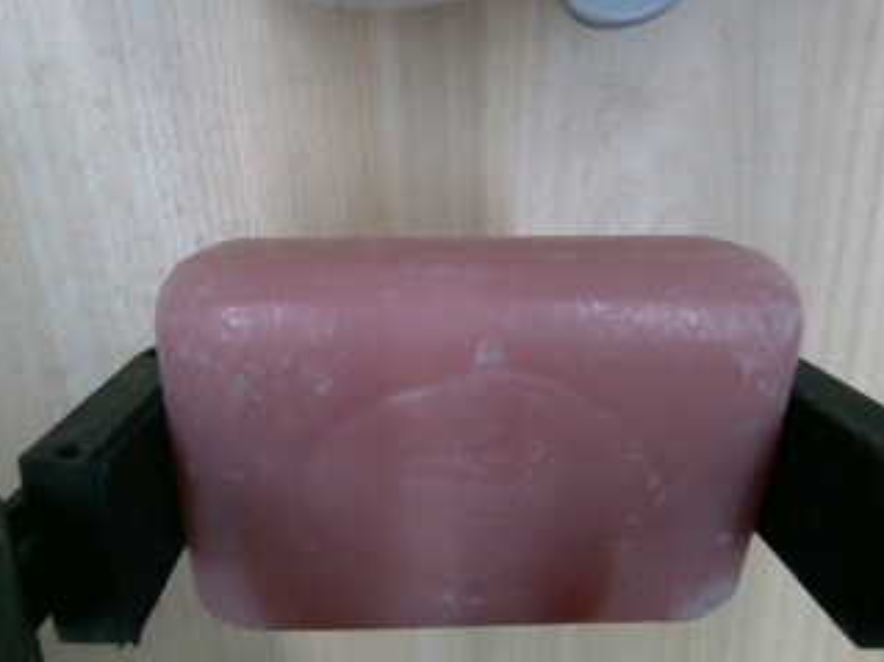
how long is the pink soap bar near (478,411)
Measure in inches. 2.9 in
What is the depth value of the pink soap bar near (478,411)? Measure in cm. 7.1 cm
